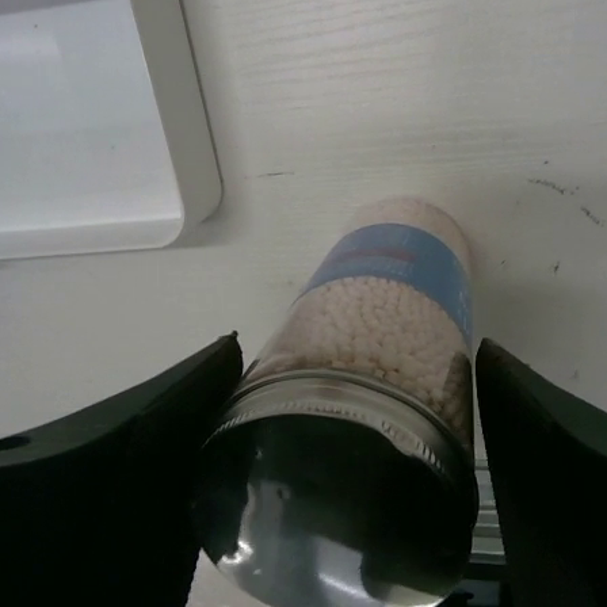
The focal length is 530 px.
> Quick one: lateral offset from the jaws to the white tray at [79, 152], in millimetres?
left 129 mm
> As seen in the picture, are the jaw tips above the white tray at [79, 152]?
no
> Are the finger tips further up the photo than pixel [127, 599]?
yes
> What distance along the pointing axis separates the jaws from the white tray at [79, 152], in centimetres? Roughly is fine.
around 11 cm
